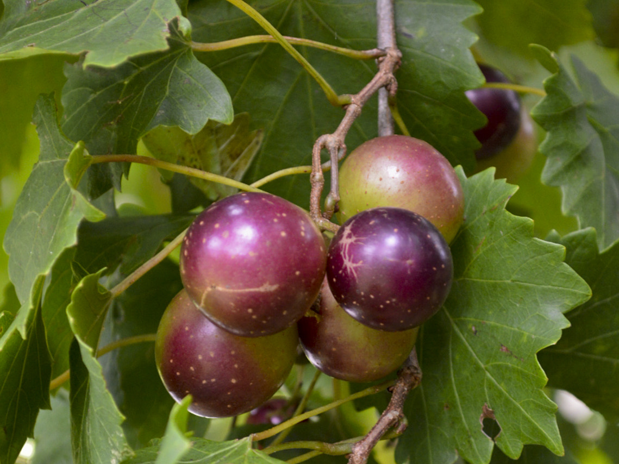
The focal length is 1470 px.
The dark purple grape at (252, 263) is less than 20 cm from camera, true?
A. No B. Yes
A. No

